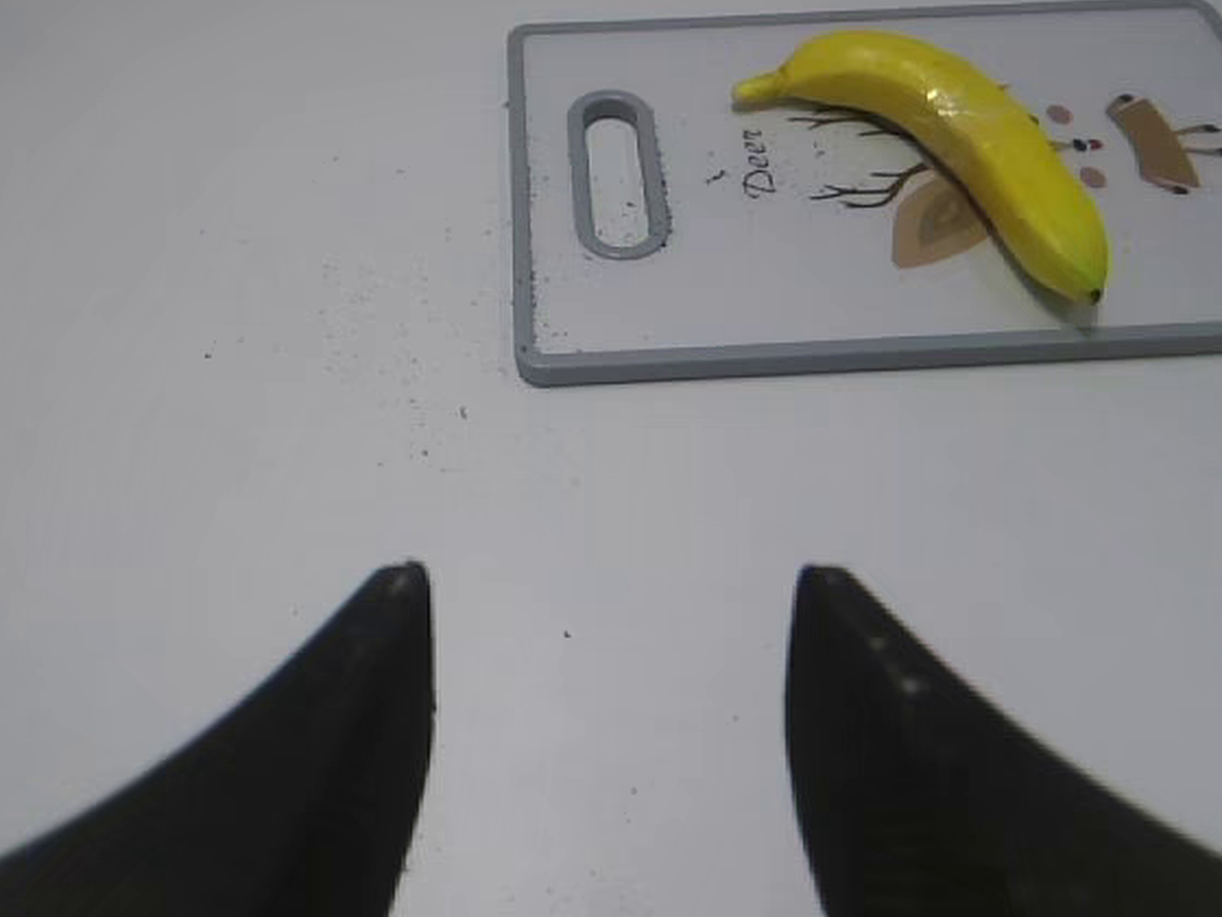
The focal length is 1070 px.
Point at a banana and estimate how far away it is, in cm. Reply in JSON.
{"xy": [930, 92], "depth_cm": 45.9}
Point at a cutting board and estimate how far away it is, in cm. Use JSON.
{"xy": [775, 241], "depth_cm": 45.1}
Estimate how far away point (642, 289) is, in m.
0.44
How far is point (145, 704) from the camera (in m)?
0.34
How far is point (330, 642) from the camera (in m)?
0.10
